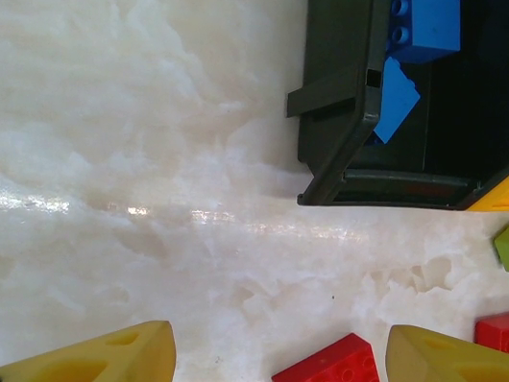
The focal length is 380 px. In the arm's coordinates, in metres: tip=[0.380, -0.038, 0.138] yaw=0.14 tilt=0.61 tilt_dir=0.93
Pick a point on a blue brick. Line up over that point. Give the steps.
Blue brick: at (425, 24)
Where the gripper would land: (180, 259)
Gap right in the image ≈ 0.132 m
Gap up in the image ≈ 0.134 m
Image right, in the arm's axes = (cos(yaw), sin(yaw)) = (cos(0.14), sin(0.14)) = (0.990, 0.140)
Image up, in the arm's axes = (-sin(yaw), cos(yaw)) = (-0.140, 0.990)
Move = gap right × image right + gap up × image up = 0.132 × (0.990, 0.140) + 0.134 × (-0.140, 0.990) = (0.112, 0.151) m
Target = tip + move = (0.380, -0.038) + (0.112, 0.151) = (0.492, 0.113) m
Distance to move = √(0.112² + 0.151²) = 0.188 m
Already lined up (within 0.02 m)? 0.188 ≥ 0.02, so no
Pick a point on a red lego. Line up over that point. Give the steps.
Red lego: at (327, 381)
Where the gripper would land: (180, 259)
Gap right in the image ≈ 0.082 m
Gap up in the image ≈ -0.077 m
Image right, in the arm's axes = (cos(yaw), sin(yaw)) = (cos(0.14), sin(0.14)) = (0.990, 0.140)
Image up, in the arm's axes = (-sin(yaw), cos(yaw)) = (-0.140, 0.990)
Move = gap right × image right + gap up × image up = 0.082 × (0.990, 0.140) + (-0.077) × (-0.140, 0.990) = (0.092, -0.065) m
Target = tip + move = (0.380, -0.038) + (0.092, -0.065) = (0.472, -0.103) m
Distance to move = √(0.092² + (-0.065)²) = 0.113 m
Already lined up (within 0.02 m)? 0.113 ≥ 0.02, so no
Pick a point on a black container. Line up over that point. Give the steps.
Black container: at (477, 124)
Where the gripper would land: (180, 259)
Gap right in the image ≈ 0.169 m
Gap up in the image ≈ 0.078 m
Image right, in the arm's axes = (cos(yaw), sin(yaw)) = (cos(0.14), sin(0.14)) = (0.990, 0.140)
Image up, in the arm's axes = (-sin(yaw), cos(yaw)) = (-0.140, 0.990)
Move = gap right × image right + gap up × image up = 0.169 × (0.990, 0.140) + 0.078 × (-0.140, 0.990) = (0.156, 0.101) m
Target = tip + move = (0.380, -0.038) + (0.156, 0.101) = (0.536, 0.063) m
Distance to move = √(0.156² + 0.101²) = 0.186 m
Already lined up (within 0.02 m)? 0.186 ≥ 0.02, so no
